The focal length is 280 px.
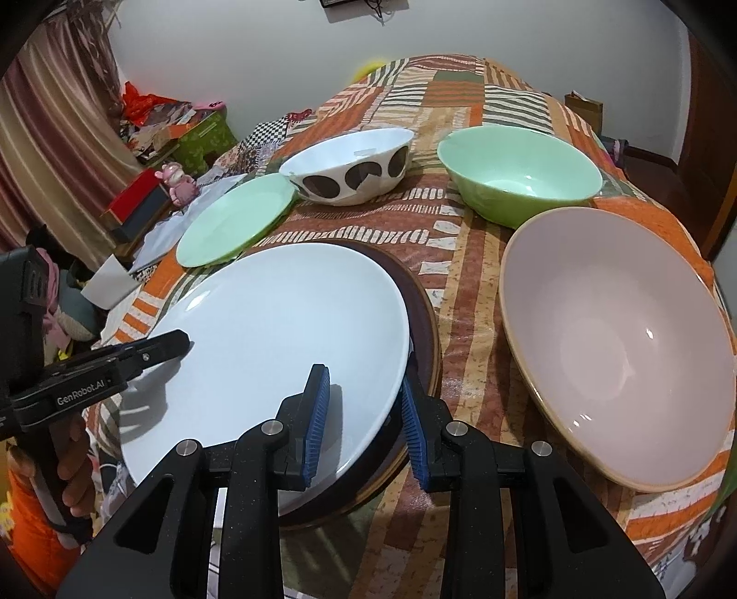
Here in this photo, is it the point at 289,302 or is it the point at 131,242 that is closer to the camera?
the point at 289,302

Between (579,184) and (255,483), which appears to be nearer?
(255,483)

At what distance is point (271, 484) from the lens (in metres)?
0.058

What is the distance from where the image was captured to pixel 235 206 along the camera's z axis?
36.3 centimetres

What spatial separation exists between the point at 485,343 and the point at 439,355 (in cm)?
3.1

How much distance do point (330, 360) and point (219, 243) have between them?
0.834 ft

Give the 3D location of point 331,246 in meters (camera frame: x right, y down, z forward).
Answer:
(-0.017, -0.036, 0.169)

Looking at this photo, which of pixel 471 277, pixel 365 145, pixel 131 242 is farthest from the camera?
pixel 131 242

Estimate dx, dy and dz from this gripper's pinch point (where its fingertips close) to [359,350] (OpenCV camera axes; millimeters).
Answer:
(-1, -16, 3)

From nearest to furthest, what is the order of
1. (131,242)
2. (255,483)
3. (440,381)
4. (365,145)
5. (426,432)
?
(255,483) < (426,432) < (440,381) < (365,145) < (131,242)

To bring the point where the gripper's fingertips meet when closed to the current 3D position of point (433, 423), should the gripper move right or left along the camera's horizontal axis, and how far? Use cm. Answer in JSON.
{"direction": "right", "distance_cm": 2.1}

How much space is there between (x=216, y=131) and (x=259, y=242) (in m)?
1.662

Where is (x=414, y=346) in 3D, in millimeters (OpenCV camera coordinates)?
(25, 19, 132)

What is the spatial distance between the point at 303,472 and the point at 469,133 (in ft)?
0.949

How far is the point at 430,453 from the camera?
2.70 inches

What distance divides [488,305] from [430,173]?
0.171 meters

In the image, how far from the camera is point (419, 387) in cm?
10.0

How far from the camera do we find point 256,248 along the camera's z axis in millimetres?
260

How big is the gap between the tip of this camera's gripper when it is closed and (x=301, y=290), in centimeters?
7.1

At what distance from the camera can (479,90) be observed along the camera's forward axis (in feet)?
1.284

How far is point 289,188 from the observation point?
323 mm

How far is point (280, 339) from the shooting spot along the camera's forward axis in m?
0.157

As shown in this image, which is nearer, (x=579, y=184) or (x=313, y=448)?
(x=313, y=448)

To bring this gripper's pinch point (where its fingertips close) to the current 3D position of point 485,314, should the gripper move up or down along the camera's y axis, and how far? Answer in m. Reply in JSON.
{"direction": "up", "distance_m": 0.032}

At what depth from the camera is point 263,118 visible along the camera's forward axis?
1.435 m

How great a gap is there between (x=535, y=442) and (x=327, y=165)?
0.331 m

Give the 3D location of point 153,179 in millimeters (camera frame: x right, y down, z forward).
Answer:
(-860, -526, 869)
